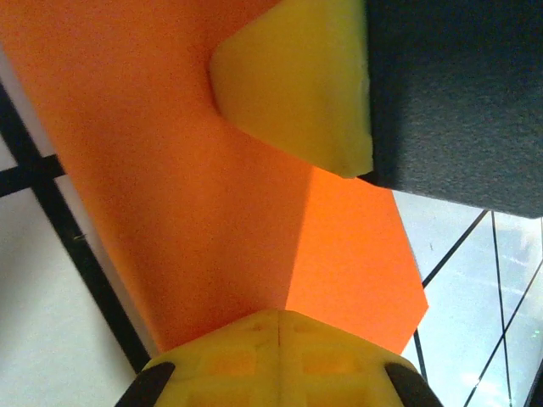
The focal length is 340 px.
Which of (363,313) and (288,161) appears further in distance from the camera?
(363,313)

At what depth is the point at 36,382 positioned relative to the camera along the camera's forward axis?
6.1 centimetres

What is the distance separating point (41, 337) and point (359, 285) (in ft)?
0.313

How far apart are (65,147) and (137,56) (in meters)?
0.023

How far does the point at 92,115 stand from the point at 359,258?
94 millimetres

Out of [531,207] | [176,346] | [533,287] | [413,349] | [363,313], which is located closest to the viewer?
[531,207]

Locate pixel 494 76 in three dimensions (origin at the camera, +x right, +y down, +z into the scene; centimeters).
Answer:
(3.1, -1.8, 4.6)

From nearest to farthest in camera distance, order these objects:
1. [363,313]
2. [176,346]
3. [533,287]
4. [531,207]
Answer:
[531,207] → [176,346] → [363,313] → [533,287]

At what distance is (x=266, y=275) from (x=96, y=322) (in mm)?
43

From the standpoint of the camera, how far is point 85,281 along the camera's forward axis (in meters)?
0.065

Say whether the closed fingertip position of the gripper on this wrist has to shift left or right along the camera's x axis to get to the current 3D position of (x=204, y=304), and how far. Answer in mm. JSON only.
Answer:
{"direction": "left", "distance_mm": 17}

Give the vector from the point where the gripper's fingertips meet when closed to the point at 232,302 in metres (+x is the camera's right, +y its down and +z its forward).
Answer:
(-0.011, -0.009, -0.007)

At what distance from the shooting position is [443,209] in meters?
0.159

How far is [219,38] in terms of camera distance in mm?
78

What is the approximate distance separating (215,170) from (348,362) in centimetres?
5.1

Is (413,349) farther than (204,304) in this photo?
Yes

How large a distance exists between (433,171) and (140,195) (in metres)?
0.056

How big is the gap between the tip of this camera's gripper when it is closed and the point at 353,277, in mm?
38

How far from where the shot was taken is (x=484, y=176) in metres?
0.054

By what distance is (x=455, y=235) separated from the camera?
0.556ft

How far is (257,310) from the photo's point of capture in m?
0.093

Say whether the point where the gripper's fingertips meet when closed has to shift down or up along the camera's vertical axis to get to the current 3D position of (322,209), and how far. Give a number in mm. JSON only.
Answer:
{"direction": "up", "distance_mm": 33}

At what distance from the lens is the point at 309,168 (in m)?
0.101

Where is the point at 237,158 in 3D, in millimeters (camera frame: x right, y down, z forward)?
(-8, -12, 84)

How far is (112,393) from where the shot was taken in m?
0.070

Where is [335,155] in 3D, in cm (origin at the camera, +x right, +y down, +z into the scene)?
(1.1, -0.9, 5.9)
